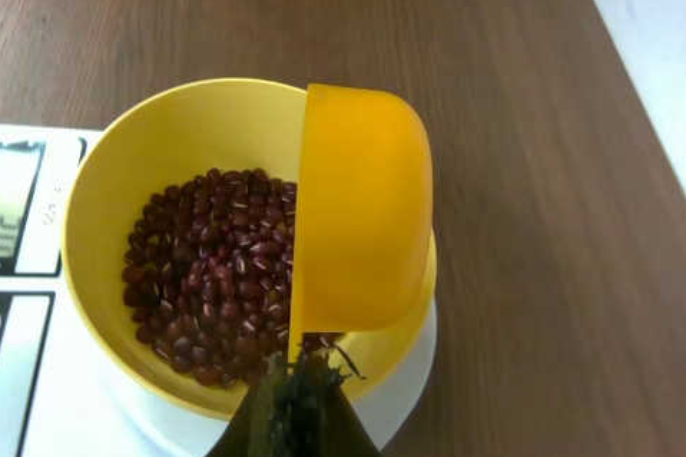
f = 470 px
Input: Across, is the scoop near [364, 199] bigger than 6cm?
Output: no
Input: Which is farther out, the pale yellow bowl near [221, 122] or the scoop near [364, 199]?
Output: the pale yellow bowl
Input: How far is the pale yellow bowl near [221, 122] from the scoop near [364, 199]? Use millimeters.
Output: approx. 103mm
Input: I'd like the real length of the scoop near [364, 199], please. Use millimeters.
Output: approx. 55mm
